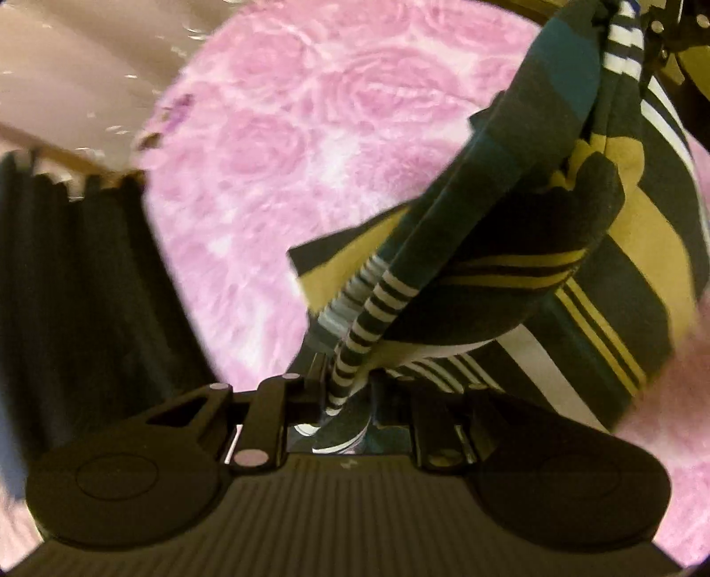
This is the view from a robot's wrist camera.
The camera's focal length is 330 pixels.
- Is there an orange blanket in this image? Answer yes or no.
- no
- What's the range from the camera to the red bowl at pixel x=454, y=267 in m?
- not found
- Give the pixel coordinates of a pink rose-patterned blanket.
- x=284, y=146
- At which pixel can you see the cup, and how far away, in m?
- not visible
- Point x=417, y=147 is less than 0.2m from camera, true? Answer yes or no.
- no
